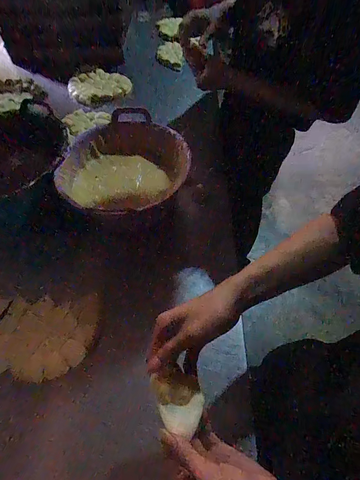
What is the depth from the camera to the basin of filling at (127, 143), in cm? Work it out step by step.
Edge pixels: (54, 173), (190, 152)
Physical size across the line of sight ≈ 32.3 cm
Size in pixels = sqrt((190 - 54)^2 + (173 - 152)^2) = 138 px
Focal length ≈ 290 px
Distance = focal length * physical size / size in pixels = 290 * 32.3 / 138 = 67.9 cm
